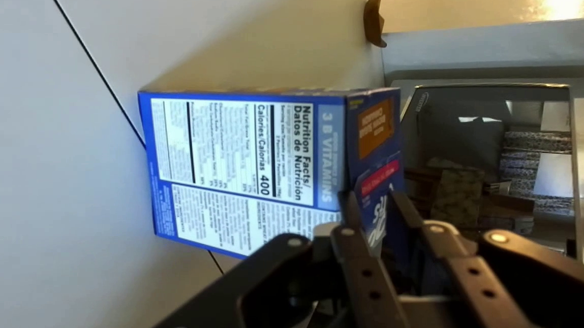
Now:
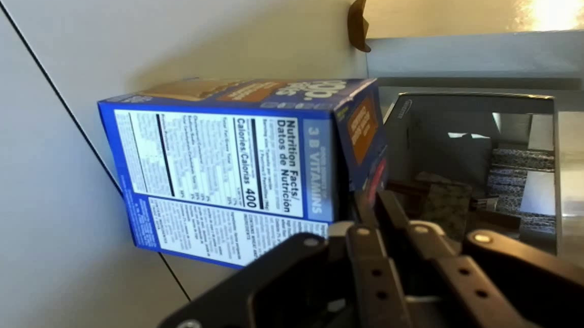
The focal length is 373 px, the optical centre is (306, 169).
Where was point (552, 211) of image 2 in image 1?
[567, 194]
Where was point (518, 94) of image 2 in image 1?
[532, 83]
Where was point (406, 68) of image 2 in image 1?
[421, 60]
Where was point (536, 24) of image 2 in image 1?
[550, 13]
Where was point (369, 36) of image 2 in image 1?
[384, 31]
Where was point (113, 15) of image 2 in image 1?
[160, 28]
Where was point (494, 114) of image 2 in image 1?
[507, 101]
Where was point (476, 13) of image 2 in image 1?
[489, 4]
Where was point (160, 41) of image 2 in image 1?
[200, 49]
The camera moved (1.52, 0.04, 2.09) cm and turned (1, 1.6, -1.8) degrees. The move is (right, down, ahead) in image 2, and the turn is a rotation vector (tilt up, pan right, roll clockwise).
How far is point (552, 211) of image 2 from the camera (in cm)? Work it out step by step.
Same point in image 1: (567, 194)
Lens distortion: small
Corrected for the turn = (567, 194) rotated by (-1, -1.6, 1.8) degrees = (551, 208)
Shift in y = 208 - 211 = -3 px, too small to triangulate
Depth: about 32.0 cm
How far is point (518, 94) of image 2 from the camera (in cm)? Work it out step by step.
Same point in image 1: (532, 83)
Lens distortion: small
Corrected for the turn = (532, 83) rotated by (-1, -1.6, 1.8) degrees = (520, 98)
Shift in y = 98 - 94 = 4 px, too small to triangulate
Depth: about 46.8 cm
